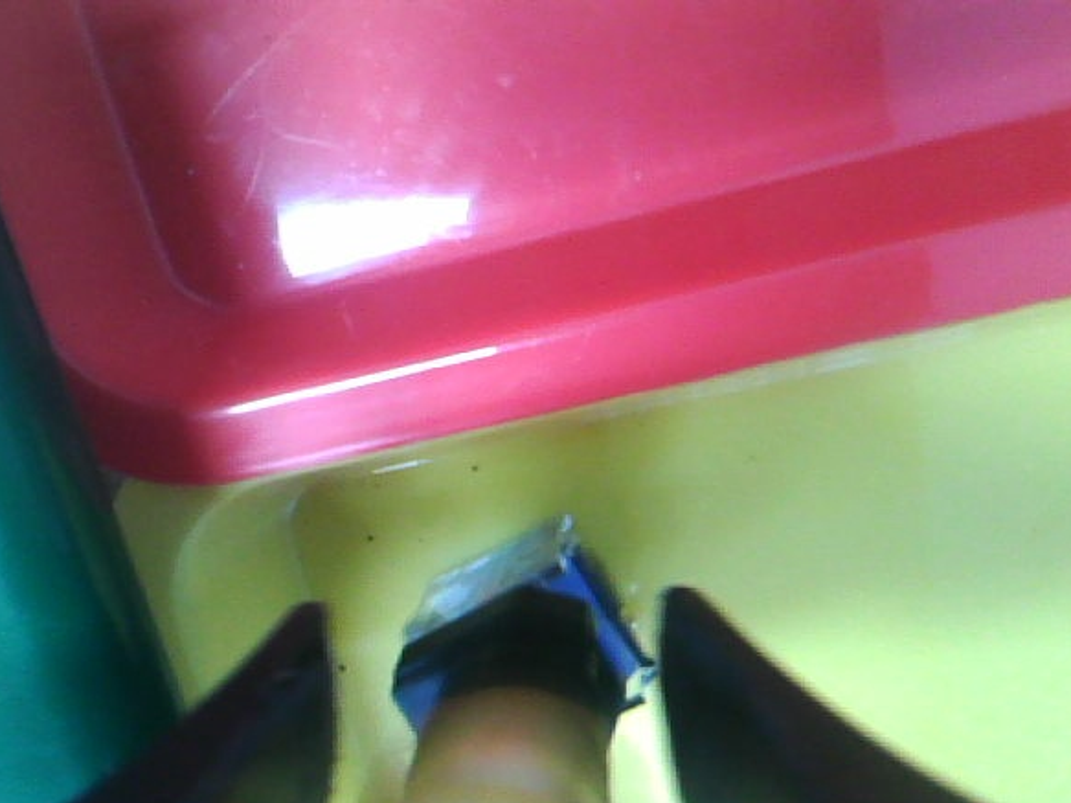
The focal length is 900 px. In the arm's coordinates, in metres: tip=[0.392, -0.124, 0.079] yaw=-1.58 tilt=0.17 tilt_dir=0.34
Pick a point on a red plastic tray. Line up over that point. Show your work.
Red plastic tray: at (322, 230)
Where the gripper would land: (524, 515)
Error right in the image ≈ -0.037 m
Error up in the image ≈ 0.056 m
Image right, in the arm's axes = (cos(yaw), sin(yaw)) = (cos(-1.58), sin(-1.58)) = (-0.009, -1.000)
Image up, in the arm's axes = (-sin(yaw), cos(yaw)) = (1.000, -0.009)
Move = error right × image right + error up × image up = -0.037 × (-0.009, -1.000) + 0.056 × (1.000, -0.009) = (0.056, 0.036) m
Target = tip + move = (0.392, -0.124) + (0.056, 0.036) = (0.448, -0.088) m
Distance to move = √(0.056² + 0.036²) = 0.067 m
Lined up already (within 0.02 m)? 0.067 ≥ 0.02, so no
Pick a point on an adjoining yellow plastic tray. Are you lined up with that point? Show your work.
Adjoining yellow plastic tray: at (869, 504)
Where the gripper would land: (524, 515)
Error right in the image ≈ 0.067 m
Error up in the image ≈ 0.002 m
Image right, in the arm's axes = (cos(yaw), sin(yaw)) = (cos(-1.58), sin(-1.58)) = (-0.009, -1.000)
Image up, in the arm's axes = (-sin(yaw), cos(yaw)) = (1.000, -0.009)
Move = error right × image right + error up × image up = 0.067 × (-0.009, -1.000) + 0.002 × (1.000, -0.009) = (0.001, -0.067) m
Target = tip + move = (0.392, -0.124) + (0.001, -0.067) = (0.393, -0.191) m
Distance to move = √(0.001² + (-0.067)²) = 0.067 m
Lined up (within 0.02 m)? 0.067 ≥ 0.02, so no
